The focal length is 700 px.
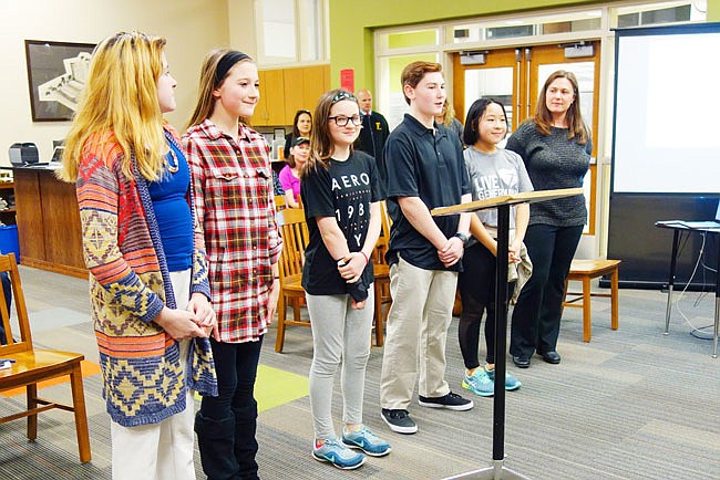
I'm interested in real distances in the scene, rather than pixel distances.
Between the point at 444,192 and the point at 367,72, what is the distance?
5.07m

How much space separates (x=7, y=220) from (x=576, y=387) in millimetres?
6759

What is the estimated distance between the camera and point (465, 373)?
3.37 metres

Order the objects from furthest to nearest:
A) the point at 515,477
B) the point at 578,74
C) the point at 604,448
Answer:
1. the point at 578,74
2. the point at 604,448
3. the point at 515,477

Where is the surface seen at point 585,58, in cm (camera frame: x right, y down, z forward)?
(197, -160, 611)

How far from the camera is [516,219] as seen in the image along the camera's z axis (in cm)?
334

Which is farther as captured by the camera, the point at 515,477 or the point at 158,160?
the point at 515,477

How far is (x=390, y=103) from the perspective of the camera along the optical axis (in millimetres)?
7715

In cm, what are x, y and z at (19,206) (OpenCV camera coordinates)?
(-352, -35, 721)

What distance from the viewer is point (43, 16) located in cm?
815

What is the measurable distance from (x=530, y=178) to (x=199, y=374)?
7.45 ft

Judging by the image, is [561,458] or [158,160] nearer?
[158,160]

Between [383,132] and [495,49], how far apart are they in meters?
1.32

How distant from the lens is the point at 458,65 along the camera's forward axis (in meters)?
7.04

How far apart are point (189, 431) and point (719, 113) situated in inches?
164

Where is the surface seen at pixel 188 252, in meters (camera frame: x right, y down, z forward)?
(-0.44, 0.03, 1.81)

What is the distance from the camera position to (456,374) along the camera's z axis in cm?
357

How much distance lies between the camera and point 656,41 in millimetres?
4680

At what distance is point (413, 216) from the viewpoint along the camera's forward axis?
272 centimetres

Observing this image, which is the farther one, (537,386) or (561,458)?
(537,386)

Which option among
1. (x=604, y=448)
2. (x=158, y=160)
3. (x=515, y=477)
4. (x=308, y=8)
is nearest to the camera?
(x=158, y=160)

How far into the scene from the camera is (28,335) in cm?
277

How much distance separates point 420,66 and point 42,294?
433cm
